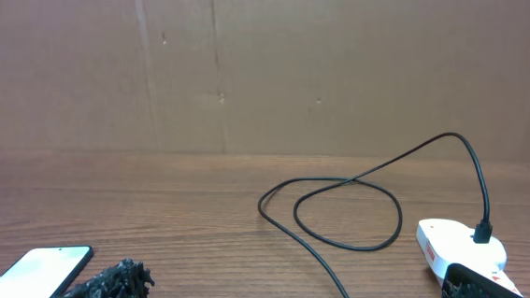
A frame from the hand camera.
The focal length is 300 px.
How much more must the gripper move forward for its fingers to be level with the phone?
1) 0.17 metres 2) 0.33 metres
1
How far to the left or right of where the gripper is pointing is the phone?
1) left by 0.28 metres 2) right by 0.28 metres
1
